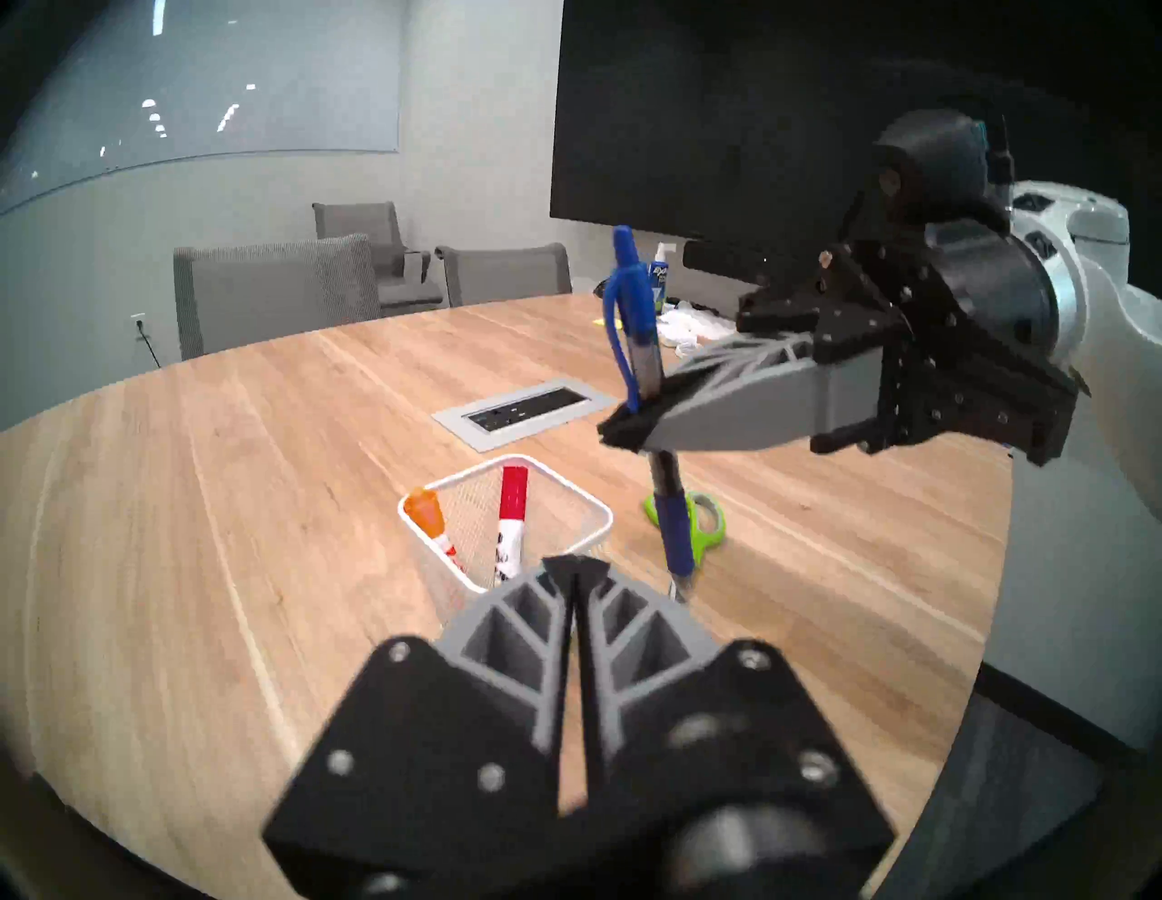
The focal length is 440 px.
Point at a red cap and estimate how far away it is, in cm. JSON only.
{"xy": [514, 486], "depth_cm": 28.9}
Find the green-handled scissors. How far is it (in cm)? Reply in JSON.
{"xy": [708, 535], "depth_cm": 39.7}
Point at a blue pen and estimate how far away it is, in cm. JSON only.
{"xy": [627, 289], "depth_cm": 12.1}
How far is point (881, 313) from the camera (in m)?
0.130
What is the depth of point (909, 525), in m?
0.454
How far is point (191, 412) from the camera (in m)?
0.529
